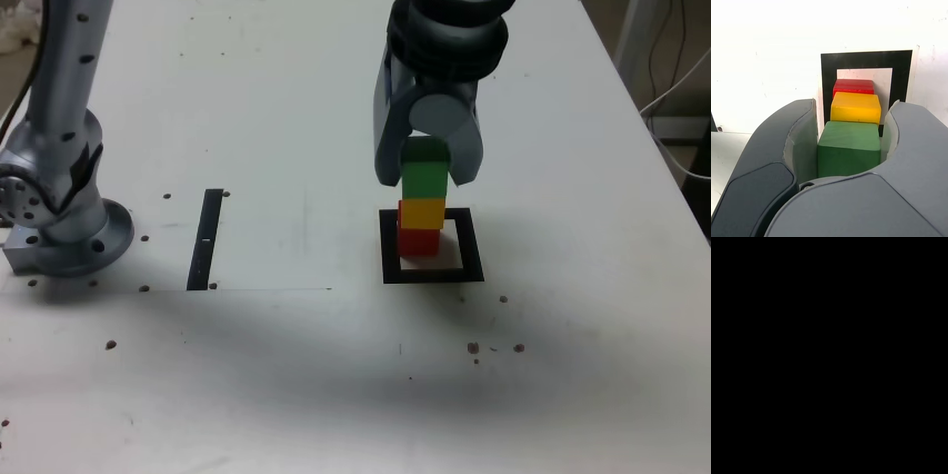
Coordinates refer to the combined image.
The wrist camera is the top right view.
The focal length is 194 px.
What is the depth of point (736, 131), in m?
0.292
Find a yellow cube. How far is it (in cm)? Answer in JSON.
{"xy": [855, 107], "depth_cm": 15.8}
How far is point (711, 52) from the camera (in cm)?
24.5
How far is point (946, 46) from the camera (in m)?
0.192
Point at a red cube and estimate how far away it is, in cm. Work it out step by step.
Pixel: (854, 86)
Opposite edges: (833, 88), (873, 85)
Span in the image = √((873 - 833)² + (88 - 85)²) = 40 px
Physical span ≈ 4.3 cm
Distance = focal length · physical span / span in the image = 194 · 4.3 / 40 = 20.9 cm
